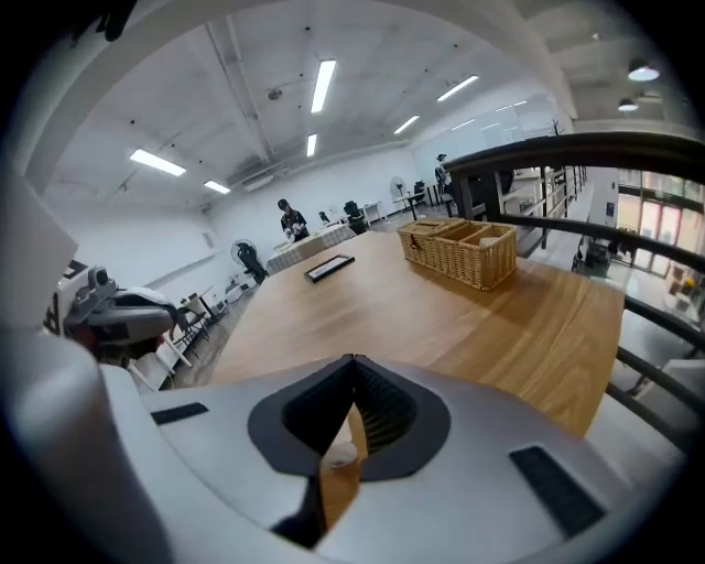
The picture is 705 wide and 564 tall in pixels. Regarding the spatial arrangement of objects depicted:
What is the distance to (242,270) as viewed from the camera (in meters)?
5.50

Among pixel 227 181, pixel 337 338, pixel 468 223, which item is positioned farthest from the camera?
pixel 227 181

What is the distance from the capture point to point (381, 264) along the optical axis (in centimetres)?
56.2

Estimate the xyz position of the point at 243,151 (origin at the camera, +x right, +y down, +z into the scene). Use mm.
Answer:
(-2993, -3370, 3363)

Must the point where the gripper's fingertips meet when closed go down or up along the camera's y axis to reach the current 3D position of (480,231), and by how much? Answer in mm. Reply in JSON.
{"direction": "up", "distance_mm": 147}

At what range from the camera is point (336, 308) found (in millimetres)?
421

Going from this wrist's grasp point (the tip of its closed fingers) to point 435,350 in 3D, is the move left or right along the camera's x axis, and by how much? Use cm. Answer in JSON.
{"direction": "right", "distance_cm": 12.5}

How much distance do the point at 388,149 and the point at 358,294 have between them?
7.40 metres

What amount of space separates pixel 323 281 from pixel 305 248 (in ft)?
6.11

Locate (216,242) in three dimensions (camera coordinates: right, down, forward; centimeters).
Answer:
(-501.7, -120.1, 495.0)

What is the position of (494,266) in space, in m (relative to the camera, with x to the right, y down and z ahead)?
(0.253, -0.018, 0.250)

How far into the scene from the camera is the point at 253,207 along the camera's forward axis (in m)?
5.15

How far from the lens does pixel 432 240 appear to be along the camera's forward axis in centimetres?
36.1

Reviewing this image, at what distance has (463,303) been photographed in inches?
10.73

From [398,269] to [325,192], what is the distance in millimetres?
6058

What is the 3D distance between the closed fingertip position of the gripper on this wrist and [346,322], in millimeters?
254

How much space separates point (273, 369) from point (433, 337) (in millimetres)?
308

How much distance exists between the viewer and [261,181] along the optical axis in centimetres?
468.5

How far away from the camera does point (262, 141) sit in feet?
10.97

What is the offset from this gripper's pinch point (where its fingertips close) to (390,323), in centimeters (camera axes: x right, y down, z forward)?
(7.5, 3.7, 19.9)

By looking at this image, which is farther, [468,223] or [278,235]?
[278,235]

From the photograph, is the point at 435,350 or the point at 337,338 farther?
the point at 337,338

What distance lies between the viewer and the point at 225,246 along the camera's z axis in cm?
520.0

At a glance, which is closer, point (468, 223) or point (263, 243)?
point (468, 223)

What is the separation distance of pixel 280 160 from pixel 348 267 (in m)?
5.88

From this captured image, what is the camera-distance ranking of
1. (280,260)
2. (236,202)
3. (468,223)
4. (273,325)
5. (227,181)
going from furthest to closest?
(236,202)
(227,181)
(280,260)
(273,325)
(468,223)

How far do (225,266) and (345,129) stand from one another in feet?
20.60
